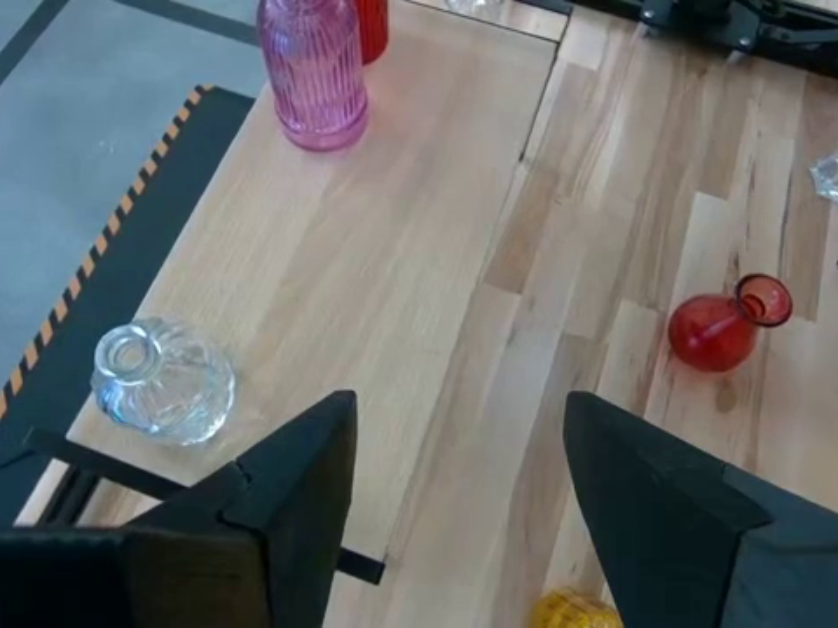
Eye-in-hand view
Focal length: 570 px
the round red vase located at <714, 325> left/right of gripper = right
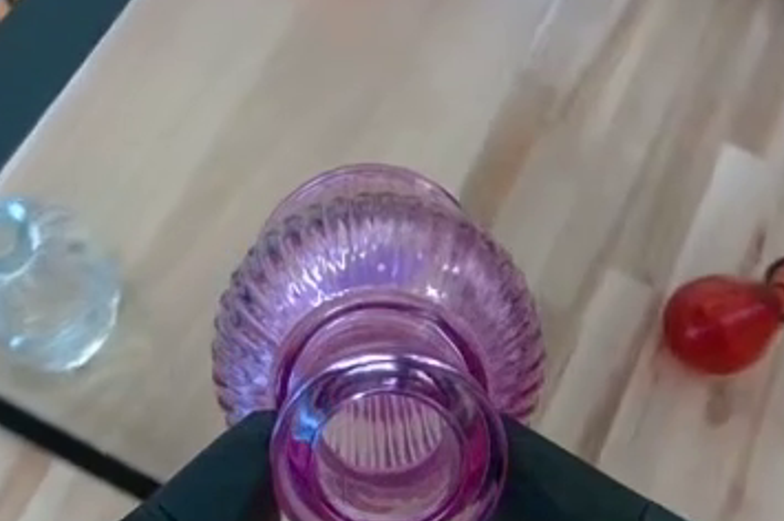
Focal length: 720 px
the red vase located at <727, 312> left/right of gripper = right
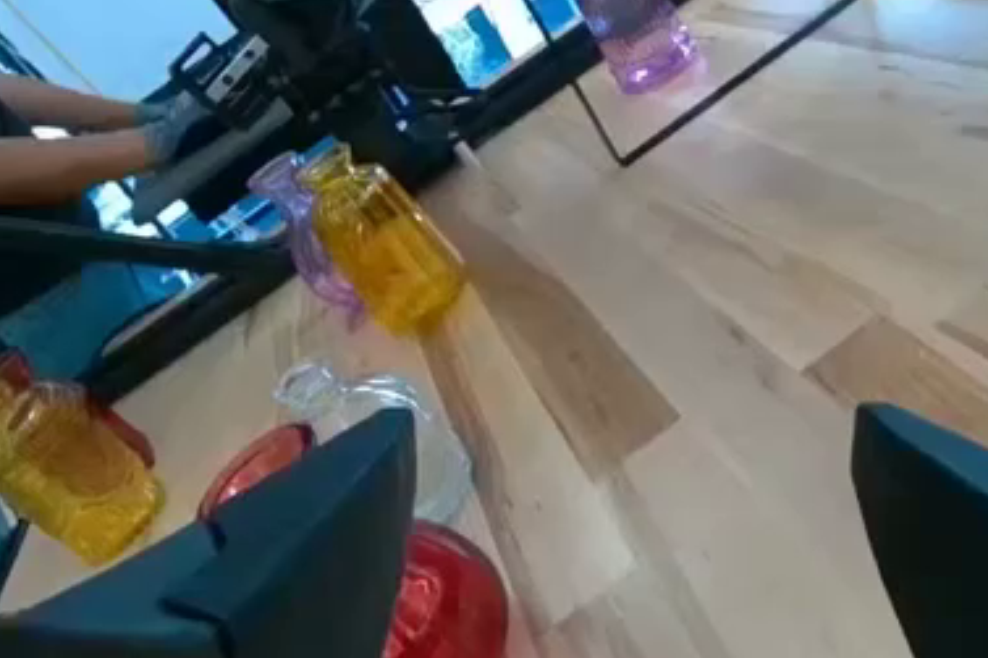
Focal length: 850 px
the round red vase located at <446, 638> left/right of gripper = left
